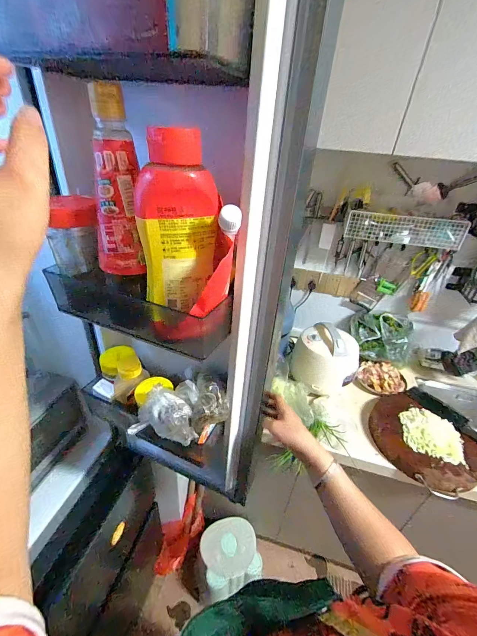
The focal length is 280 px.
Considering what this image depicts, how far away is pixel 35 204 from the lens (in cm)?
17.5

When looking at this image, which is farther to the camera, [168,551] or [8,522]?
[168,551]

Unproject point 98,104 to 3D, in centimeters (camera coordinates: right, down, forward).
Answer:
(-14.2, -21.6, 28.8)

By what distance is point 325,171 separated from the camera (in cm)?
98.9

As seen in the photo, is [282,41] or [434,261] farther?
[434,261]

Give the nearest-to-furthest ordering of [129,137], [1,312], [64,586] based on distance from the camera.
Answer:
[1,312]
[129,137]
[64,586]

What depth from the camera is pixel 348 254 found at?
3.641 ft

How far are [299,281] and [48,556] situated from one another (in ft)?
3.80

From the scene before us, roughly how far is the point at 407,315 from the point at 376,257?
0.29 meters

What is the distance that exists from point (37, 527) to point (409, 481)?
0.94 metres

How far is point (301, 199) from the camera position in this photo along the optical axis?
1072 millimetres

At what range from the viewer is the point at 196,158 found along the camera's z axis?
0.29 m

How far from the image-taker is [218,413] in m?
0.45

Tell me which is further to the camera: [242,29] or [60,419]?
[60,419]

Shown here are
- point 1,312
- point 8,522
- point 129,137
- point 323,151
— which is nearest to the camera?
point 1,312

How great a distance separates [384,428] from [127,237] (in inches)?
36.44

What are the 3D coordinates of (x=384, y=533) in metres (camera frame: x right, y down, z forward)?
(0.211, 0.312, 0.403)

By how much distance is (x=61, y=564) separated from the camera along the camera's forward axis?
25.26 inches

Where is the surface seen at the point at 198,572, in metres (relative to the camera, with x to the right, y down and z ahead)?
(-0.162, 1.038, 1.137)

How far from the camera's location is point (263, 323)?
0.41m

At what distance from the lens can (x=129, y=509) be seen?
2.691 feet

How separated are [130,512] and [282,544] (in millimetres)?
863

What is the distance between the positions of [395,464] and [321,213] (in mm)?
872
